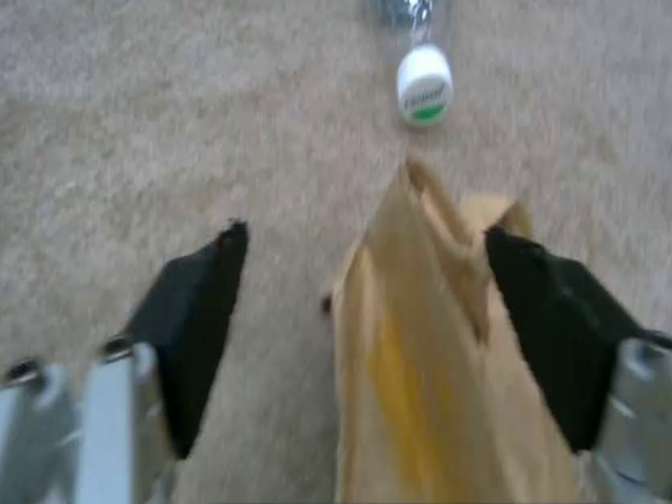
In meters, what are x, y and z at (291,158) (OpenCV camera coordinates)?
(-0.028, -0.044, 0.250)

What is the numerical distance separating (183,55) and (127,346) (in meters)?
0.26

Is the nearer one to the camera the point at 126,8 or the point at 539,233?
the point at 539,233

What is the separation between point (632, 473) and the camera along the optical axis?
0.07 metres

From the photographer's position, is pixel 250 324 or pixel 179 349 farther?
pixel 250 324

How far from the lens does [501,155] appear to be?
250 mm

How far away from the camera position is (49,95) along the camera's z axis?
27.8cm

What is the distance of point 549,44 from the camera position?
0.30m

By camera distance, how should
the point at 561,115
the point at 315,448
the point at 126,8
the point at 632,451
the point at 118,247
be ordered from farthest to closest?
the point at 126,8 > the point at 561,115 > the point at 118,247 > the point at 315,448 > the point at 632,451

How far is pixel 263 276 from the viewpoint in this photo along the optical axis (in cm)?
21.4

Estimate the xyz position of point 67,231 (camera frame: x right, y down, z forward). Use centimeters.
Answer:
(-15.5, -0.9, 22.8)

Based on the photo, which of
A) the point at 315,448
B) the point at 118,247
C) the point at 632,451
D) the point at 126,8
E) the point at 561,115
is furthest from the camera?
the point at 126,8

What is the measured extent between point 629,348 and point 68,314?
236mm

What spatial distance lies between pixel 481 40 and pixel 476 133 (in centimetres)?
7.8

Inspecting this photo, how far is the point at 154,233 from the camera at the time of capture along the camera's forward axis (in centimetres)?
22.6

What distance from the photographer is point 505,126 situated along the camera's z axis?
0.858 feet

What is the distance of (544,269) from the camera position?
3.80 inches

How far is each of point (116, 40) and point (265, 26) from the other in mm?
115

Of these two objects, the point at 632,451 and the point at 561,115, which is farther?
the point at 561,115

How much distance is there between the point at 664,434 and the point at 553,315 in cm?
2.9

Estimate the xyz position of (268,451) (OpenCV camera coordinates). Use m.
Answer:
(-0.030, 0.067, 0.176)

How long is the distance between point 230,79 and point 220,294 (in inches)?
8.32

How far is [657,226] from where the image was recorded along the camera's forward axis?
22.7 centimetres
